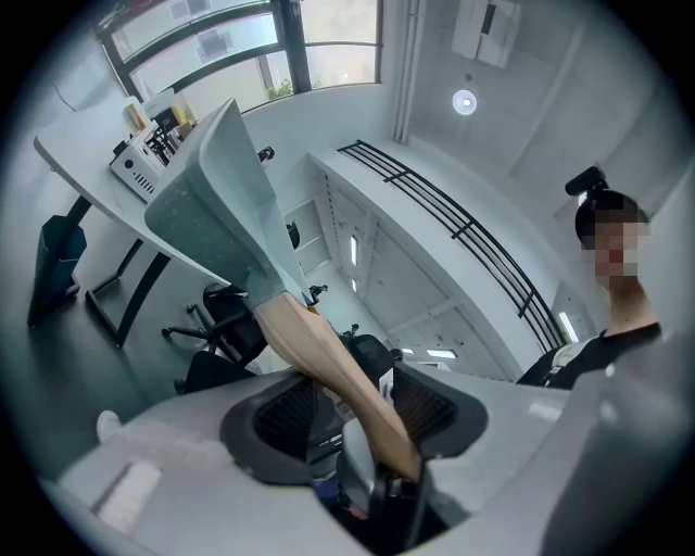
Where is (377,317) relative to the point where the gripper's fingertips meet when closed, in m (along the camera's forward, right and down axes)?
(6.069, 1.032, 1.469)

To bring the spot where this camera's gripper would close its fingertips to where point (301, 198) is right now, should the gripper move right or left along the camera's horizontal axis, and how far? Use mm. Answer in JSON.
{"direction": "left", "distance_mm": 1277}

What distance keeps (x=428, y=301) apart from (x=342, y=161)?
10.833 feet

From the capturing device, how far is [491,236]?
2139 mm

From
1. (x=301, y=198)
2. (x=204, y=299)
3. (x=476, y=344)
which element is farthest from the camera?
(x=301, y=198)

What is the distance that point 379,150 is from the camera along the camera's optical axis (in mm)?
3118

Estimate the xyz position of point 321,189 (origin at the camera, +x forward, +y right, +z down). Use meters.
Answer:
(4.006, -0.757, -2.370)

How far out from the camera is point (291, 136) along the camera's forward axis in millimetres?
2526

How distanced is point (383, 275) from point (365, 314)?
2651mm

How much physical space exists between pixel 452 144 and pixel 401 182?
1707 millimetres

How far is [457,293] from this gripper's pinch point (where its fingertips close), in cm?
231.5

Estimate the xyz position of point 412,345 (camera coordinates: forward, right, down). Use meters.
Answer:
(5.208, 2.121, 2.330)

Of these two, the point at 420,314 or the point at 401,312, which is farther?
the point at 401,312

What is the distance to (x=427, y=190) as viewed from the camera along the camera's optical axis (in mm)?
2616

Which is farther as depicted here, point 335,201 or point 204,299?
point 335,201

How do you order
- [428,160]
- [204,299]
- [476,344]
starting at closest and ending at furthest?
[204,299]
[476,344]
[428,160]

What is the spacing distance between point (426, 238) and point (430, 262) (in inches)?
13.63

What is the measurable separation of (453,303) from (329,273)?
5.300 m

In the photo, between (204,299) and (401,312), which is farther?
(401,312)

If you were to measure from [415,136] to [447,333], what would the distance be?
473.6 cm

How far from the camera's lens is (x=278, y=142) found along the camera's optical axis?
2499mm

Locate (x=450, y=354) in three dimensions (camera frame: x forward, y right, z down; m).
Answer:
(2.694, 1.912, 1.466)

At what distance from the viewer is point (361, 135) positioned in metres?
3.232

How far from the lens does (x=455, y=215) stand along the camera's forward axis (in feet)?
7.776

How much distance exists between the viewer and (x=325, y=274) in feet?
22.679

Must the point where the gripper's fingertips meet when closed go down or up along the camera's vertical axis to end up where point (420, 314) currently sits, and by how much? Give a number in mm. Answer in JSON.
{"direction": "down", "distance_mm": 774}

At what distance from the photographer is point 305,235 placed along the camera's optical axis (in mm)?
5097
